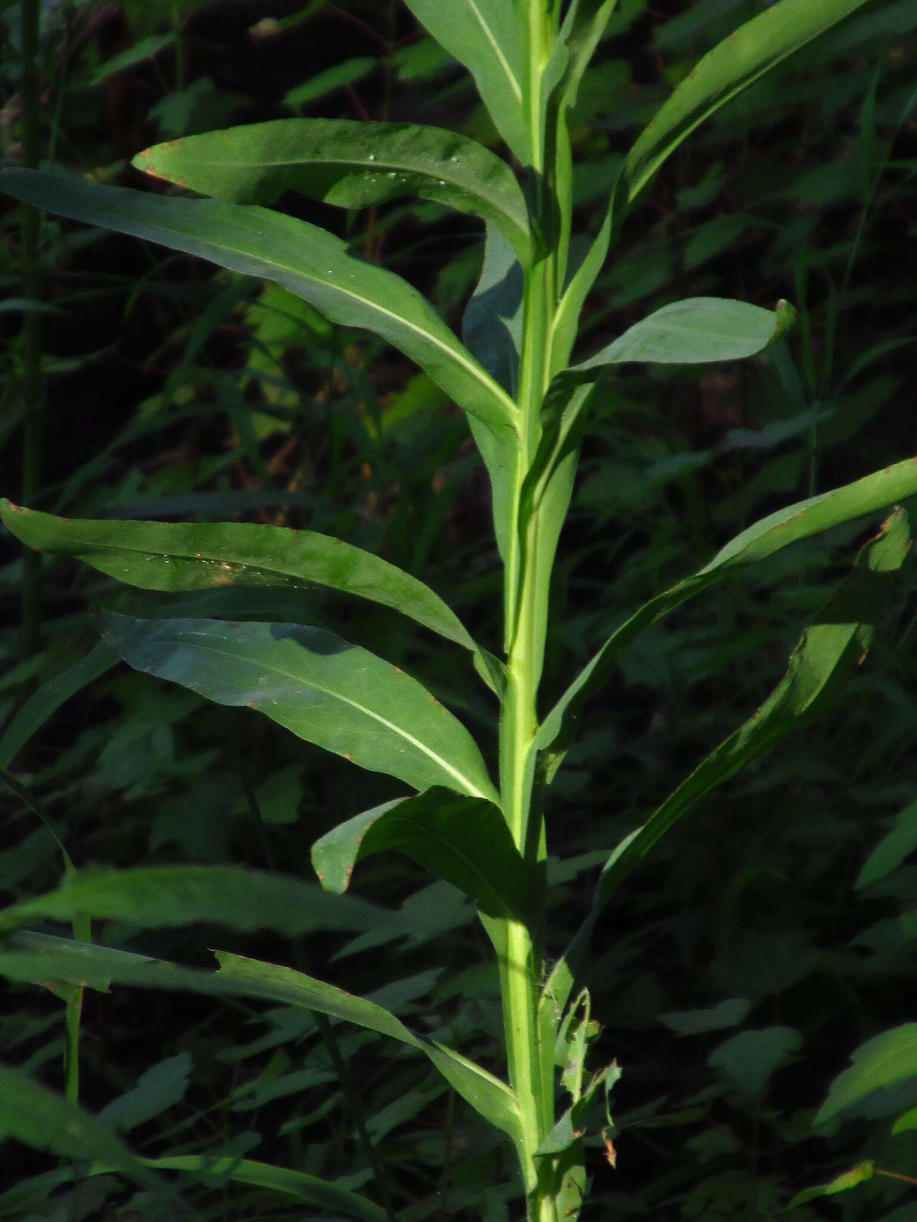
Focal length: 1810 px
From the lens, the surface at (279, 664) is about 0.45m away.
Between the surface at (757, 977) and the lance-shaped leaf seen at (312, 692), the more distant from the lens is the surface at (757, 977).
Looking through the camera, the surface at (470, 390) is about 0.45m away.
The real-world distance between the lance-shaped leaf seen at (312, 692) and the surface at (329, 720) is approximately 0.01m.
